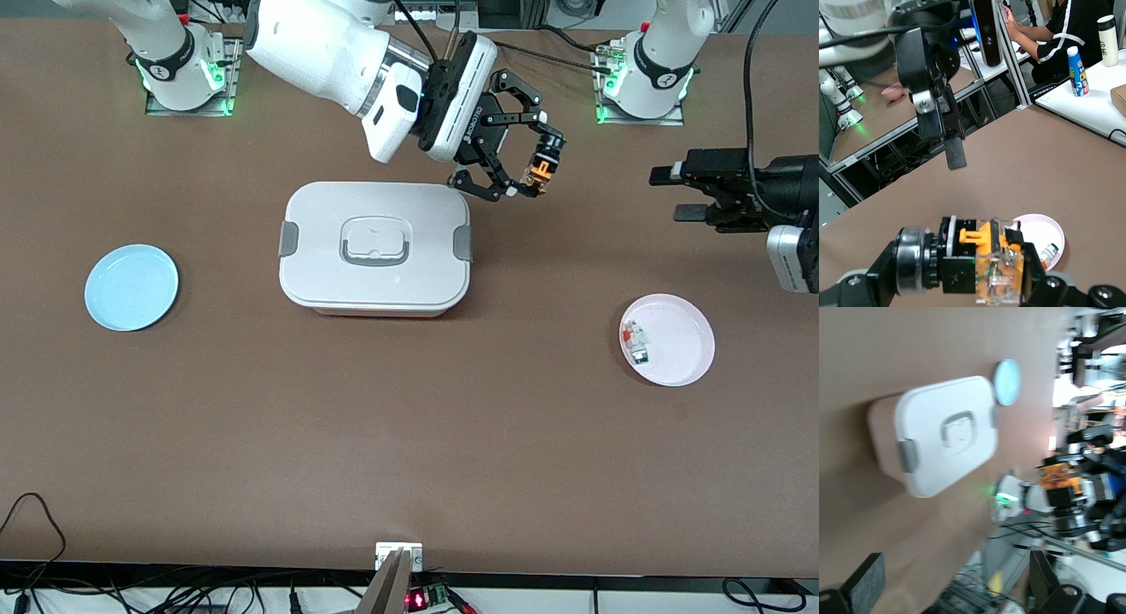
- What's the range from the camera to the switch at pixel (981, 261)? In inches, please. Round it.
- 5 inches
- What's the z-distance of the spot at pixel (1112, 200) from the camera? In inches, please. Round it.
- 27 inches
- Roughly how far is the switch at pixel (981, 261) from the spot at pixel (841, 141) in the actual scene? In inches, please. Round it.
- 85 inches
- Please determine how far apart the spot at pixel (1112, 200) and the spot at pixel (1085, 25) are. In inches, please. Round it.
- 45 inches
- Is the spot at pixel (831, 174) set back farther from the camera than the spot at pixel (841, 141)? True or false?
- false
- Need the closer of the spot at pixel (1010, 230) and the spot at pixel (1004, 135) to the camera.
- the spot at pixel (1010, 230)
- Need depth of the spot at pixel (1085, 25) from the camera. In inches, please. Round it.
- 57 inches
